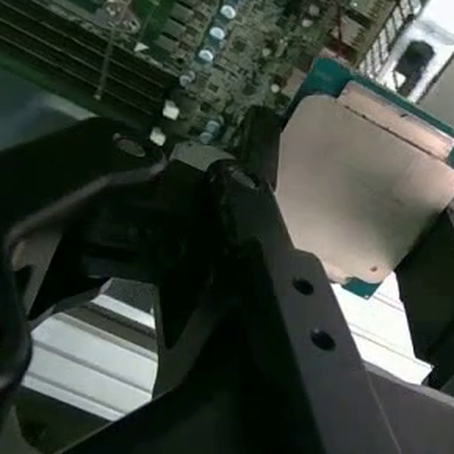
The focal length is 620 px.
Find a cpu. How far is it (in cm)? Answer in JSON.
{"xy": [360, 198], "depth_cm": 14.7}
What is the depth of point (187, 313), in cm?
10.3
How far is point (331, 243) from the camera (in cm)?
15.5
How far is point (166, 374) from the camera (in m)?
0.100
